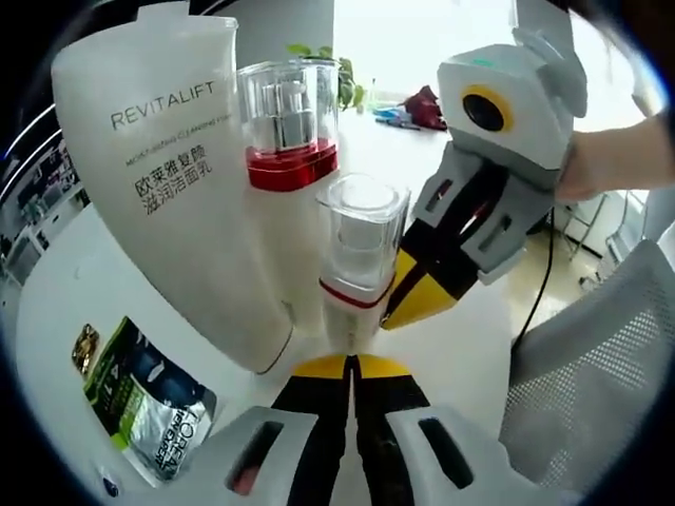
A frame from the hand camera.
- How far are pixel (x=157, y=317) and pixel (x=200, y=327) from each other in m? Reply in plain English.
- The distance is about 0.157 m.
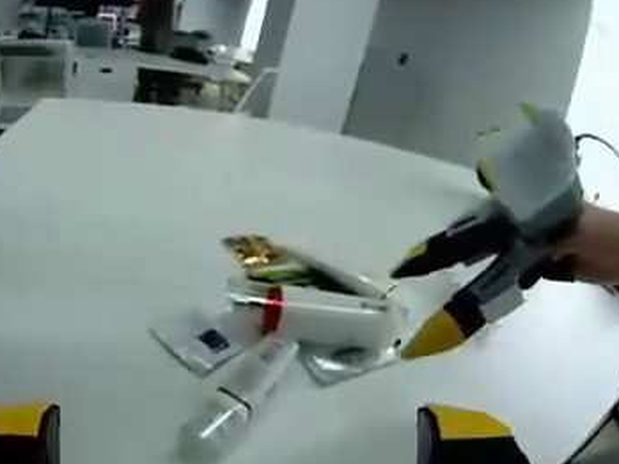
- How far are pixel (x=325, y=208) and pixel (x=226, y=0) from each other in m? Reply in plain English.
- The distance is about 6.256 m.
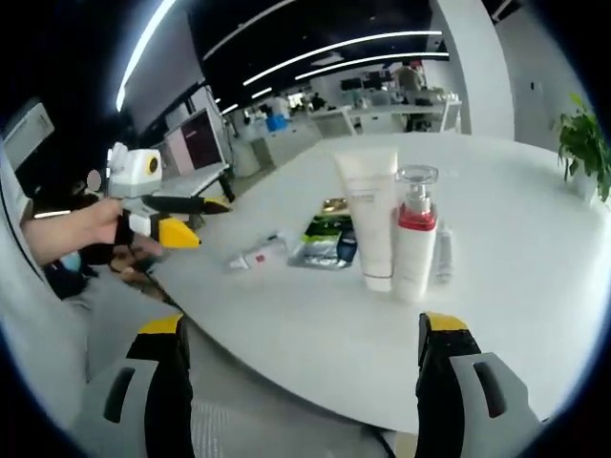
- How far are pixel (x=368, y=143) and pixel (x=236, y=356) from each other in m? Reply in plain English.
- The distance is about 0.978 m.
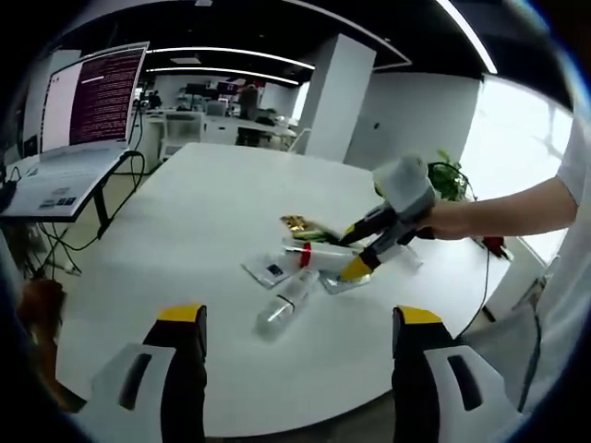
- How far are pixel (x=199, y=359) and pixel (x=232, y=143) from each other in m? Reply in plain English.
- The distance is about 2.466 m.
